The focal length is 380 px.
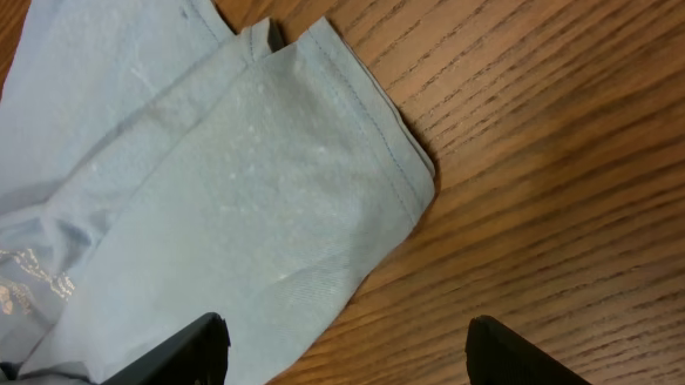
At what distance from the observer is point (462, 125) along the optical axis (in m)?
0.154

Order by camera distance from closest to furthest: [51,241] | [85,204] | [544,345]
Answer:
[544,345] → [85,204] → [51,241]

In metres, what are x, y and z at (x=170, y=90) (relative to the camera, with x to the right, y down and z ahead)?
(-0.090, -0.053, 0.201)

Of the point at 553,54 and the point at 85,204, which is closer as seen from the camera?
the point at 553,54

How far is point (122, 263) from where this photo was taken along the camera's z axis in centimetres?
24.5

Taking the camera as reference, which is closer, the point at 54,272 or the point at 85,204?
the point at 85,204

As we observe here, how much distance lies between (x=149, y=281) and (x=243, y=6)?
17.3 cm

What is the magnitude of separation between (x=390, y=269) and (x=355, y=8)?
0.116 meters

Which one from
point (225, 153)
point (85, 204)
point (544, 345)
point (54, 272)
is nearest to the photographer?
point (544, 345)

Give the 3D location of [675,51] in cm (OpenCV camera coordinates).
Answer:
(11.0, -4.7, 12.4)

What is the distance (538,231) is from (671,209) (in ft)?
0.142

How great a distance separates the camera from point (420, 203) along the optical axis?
16.4 centimetres

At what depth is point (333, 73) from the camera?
16.7 centimetres

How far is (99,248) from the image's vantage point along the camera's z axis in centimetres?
25.1

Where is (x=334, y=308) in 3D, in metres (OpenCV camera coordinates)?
(-0.004, 0.058, 0.192)

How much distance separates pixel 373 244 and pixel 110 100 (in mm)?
176

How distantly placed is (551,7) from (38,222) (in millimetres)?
325

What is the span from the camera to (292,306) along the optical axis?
0.661ft

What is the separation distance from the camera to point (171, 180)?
8.10 inches

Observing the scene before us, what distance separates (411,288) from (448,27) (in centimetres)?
11.2

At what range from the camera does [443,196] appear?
16.2 centimetres

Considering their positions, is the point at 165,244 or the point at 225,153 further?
the point at 165,244

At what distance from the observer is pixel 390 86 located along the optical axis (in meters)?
0.163
